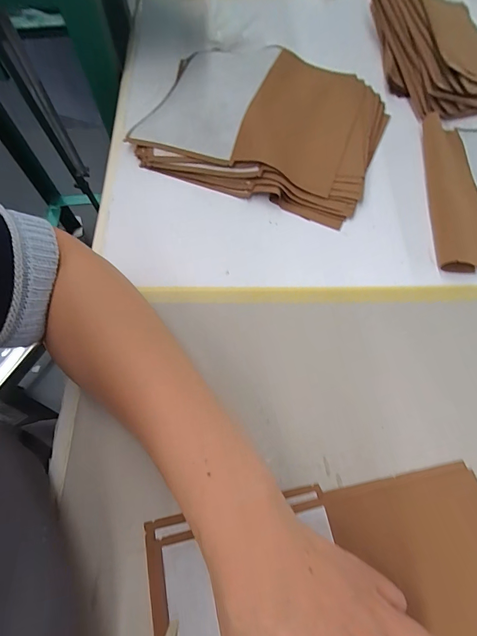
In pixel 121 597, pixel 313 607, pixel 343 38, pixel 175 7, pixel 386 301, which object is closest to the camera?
pixel 313 607

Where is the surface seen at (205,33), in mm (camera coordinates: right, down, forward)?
(-40, -349, 446)

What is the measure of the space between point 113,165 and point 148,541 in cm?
33.8

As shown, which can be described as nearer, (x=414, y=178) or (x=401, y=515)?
(x=401, y=515)

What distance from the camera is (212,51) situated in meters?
0.444

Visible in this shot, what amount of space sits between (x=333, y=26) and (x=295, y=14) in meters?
0.076

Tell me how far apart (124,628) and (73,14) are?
1.849 feet

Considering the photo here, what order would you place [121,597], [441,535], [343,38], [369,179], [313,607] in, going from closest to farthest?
[313,607] < [121,597] < [441,535] < [369,179] < [343,38]

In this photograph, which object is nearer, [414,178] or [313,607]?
[313,607]

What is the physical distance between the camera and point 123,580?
22.4 cm

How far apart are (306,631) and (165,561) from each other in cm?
10.1

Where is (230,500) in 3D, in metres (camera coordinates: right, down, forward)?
(-0.004, 0.092, 0.183)

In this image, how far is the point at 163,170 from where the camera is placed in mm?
374

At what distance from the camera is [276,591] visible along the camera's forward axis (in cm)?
16.9

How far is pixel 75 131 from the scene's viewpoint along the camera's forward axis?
94.1 centimetres

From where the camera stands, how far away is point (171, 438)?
202 mm

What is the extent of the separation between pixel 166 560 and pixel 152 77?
0.493 metres

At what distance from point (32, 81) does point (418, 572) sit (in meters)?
0.804

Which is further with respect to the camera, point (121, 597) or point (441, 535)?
point (441, 535)

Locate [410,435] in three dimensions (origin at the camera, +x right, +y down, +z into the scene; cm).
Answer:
(12.8, 8.8, 27.1)

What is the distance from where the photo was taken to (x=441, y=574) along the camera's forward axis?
9.25 inches

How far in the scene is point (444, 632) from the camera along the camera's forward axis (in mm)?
222

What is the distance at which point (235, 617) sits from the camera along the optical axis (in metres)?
0.172
